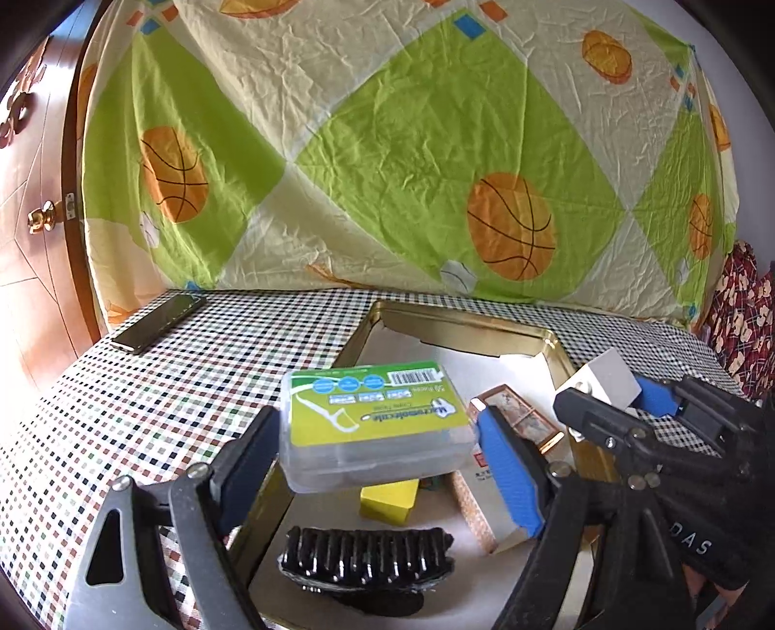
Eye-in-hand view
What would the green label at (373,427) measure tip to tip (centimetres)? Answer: ~7 centimetres
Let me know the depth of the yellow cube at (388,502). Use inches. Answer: ~5 inches
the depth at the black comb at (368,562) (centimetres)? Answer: ~9 centimetres
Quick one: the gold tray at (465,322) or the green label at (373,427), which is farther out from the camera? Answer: The gold tray
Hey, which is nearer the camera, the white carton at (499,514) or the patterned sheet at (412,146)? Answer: The white carton
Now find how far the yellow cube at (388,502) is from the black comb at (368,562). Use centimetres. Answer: ~5 centimetres
